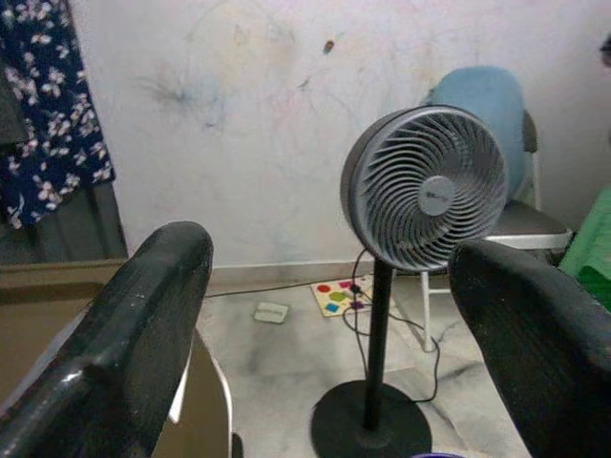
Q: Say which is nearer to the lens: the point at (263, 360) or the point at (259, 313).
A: the point at (263, 360)
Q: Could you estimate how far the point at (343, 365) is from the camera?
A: 112.1 centimeters
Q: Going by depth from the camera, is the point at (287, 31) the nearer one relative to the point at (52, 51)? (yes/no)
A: no
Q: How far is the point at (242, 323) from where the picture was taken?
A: 125.8 centimeters
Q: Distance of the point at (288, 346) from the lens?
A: 118.1 centimeters
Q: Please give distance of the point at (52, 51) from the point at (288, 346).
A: 97.2 centimeters
